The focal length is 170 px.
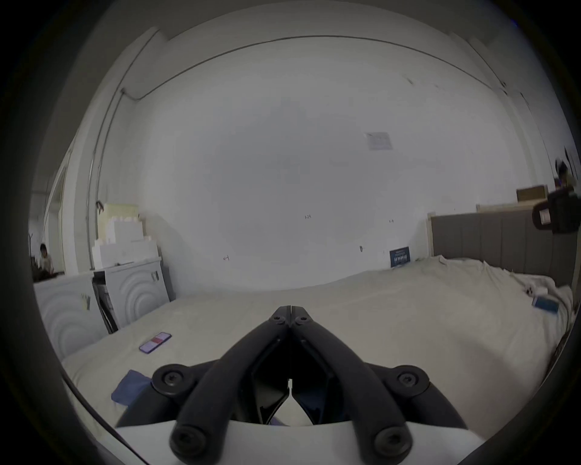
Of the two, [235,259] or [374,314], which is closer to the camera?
[374,314]

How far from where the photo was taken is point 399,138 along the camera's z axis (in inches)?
43.27

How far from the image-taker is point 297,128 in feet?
3.79

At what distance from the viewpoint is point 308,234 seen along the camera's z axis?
1.17m

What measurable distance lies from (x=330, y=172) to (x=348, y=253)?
59.1 centimetres

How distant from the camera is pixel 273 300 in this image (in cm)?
93.5

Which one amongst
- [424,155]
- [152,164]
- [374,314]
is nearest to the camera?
[374,314]

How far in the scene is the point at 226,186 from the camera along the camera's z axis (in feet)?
3.95

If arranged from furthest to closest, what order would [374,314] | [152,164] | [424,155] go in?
[152,164] > [424,155] > [374,314]

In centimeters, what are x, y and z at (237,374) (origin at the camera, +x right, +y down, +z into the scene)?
(-2.0, 5.2, 4.7)

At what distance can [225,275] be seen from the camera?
122.1cm

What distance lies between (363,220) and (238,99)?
4.853ft

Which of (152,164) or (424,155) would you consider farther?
(152,164)

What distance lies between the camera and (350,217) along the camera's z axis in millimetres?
1149

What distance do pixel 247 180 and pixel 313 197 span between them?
1.637ft

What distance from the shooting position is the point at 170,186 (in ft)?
4.09

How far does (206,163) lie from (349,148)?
3.682 ft

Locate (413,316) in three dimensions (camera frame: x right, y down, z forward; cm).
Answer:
(43.3, 29.7, 45.9)

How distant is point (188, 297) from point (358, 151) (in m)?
1.71

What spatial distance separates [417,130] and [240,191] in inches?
64.33

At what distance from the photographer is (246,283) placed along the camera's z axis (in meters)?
1.21

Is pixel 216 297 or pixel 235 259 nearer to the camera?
pixel 216 297

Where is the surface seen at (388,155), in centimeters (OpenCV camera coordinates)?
(76.1, -60.4, 111.3)
